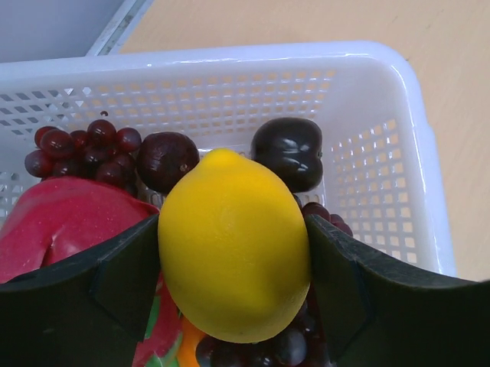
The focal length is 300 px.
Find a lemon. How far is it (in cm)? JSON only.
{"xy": [233, 236], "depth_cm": 11.0}
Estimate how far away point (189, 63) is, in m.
0.19
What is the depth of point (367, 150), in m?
0.23
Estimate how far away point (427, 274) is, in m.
0.08
